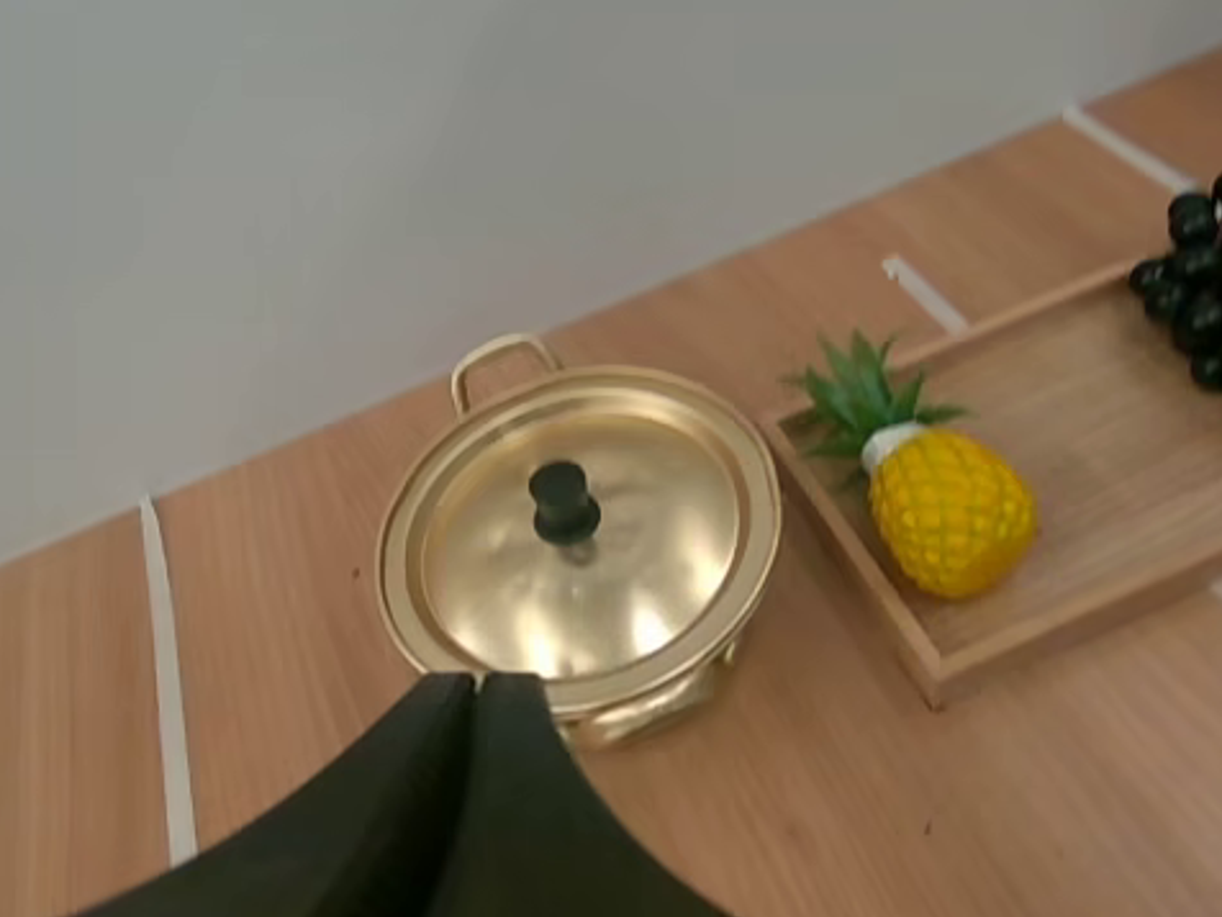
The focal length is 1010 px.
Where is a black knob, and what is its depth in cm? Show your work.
Position in the image: (566, 509)
Edge pixels: (559, 463), (570, 542)
Size in the image = √((570 − 559)² + (542 − 463)²) = 80 px
Physical size ≈ 3.2 cm
Distance from the camera = focal length × physical size / size in the image = 1010 × 3.2 / 80 = 40.4 cm
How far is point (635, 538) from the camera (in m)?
0.397
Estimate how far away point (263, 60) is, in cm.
44.0
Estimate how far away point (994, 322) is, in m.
0.497
